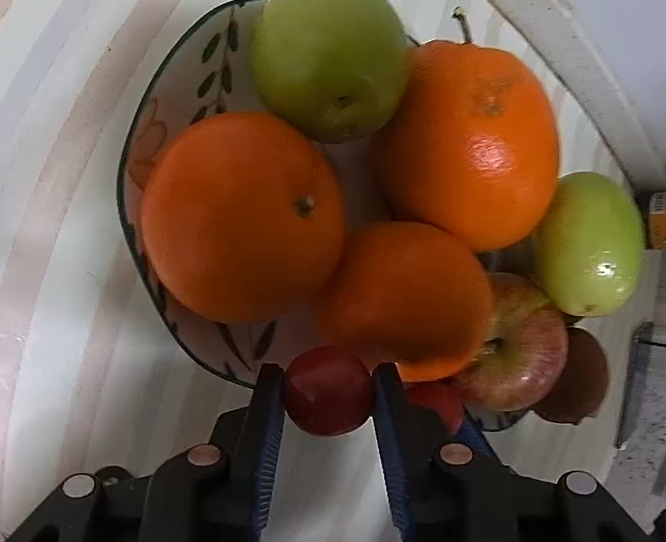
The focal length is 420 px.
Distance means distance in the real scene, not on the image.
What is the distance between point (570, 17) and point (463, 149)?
0.677ft

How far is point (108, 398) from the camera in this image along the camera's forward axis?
13.4 cm

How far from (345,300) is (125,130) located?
0.324 feet

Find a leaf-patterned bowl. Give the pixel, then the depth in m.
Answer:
[158,129], 0.116 m

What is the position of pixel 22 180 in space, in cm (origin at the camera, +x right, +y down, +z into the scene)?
(-10.7, -3.1, 11.3)

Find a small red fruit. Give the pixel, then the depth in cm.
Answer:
(328, 399), 10.5 cm

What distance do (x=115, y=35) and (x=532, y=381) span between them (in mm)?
214

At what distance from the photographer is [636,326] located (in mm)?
403

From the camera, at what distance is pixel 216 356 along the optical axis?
0.129 meters

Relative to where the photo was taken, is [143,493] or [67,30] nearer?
[143,493]

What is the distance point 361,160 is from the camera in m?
0.176

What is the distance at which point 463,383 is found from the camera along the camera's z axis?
16.2 centimetres

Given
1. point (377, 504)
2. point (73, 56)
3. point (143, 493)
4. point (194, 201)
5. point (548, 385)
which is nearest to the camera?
point (143, 493)

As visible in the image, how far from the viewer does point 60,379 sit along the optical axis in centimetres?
12.5

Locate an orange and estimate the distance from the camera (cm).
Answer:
[403,299], 12.3 cm

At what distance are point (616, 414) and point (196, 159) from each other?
0.523 metres

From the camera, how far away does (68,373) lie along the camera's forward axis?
126 millimetres

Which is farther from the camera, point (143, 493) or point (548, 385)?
point (548, 385)

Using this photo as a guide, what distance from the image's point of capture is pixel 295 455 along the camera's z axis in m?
0.177

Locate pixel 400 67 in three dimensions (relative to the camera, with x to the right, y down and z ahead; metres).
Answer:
(0.021, -0.062, 0.117)
